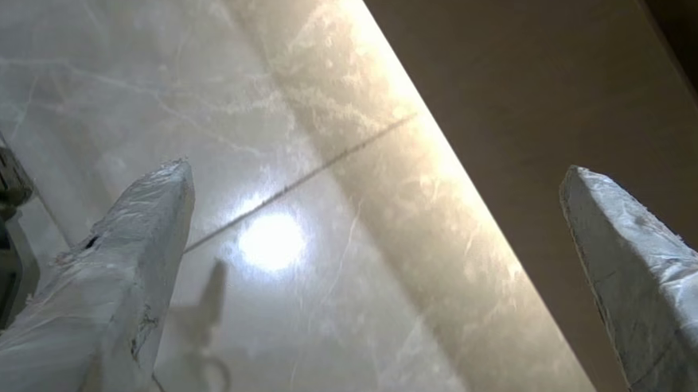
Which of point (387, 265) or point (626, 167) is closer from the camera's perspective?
point (626, 167)

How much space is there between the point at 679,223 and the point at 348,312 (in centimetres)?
36.5

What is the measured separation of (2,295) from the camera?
38.6 centimetres

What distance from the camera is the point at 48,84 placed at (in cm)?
55.3

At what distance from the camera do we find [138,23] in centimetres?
58.4

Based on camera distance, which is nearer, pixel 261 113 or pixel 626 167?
pixel 626 167

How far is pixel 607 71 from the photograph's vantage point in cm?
33.6

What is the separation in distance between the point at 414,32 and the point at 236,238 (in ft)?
0.971

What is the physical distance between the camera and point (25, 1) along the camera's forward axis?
1.826 ft

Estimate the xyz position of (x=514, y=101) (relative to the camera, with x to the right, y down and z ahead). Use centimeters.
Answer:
(13.6, -7.8, 42.4)

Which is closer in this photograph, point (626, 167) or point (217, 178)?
point (626, 167)

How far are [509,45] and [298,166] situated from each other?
29.4 centimetres

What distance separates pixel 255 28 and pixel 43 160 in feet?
0.926

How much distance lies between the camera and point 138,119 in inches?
22.54

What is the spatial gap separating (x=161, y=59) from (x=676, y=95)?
50.7cm

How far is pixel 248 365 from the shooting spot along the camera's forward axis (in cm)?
57.7

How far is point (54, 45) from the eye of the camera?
1.834ft

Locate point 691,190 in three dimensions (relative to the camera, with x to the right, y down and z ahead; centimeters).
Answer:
(22.1, -0.3, 33.1)

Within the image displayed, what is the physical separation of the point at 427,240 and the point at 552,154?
9.79 inches

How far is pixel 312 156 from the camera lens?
61.7 cm

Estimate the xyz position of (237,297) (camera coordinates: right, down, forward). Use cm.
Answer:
(-12.8, 11.7, 58.0)
